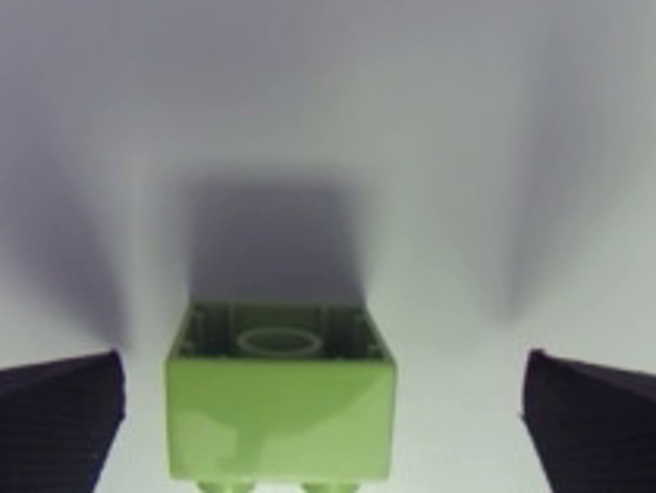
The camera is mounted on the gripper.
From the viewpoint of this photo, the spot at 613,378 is 3.3 in away.
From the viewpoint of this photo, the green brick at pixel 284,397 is 3.7 in away.
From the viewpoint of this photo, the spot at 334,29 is 4.6 in away.
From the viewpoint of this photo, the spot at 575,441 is 3.6 in away.
